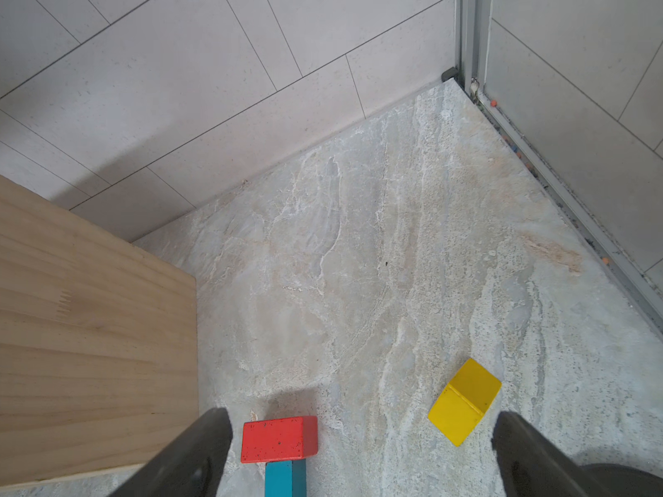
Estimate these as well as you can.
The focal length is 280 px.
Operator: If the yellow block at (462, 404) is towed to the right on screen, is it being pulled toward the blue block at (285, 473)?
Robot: no
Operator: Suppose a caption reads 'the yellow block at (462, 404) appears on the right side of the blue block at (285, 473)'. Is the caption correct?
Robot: yes
